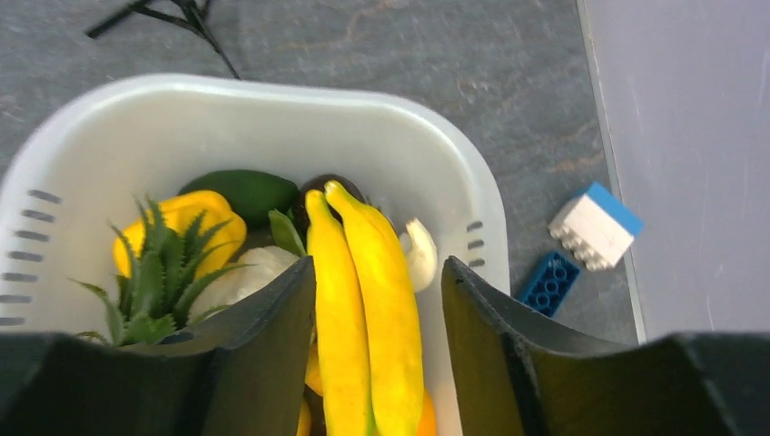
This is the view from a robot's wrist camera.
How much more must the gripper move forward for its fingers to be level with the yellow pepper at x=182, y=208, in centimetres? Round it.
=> 10 cm
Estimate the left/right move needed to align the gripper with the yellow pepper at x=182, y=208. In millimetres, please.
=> 137 mm left
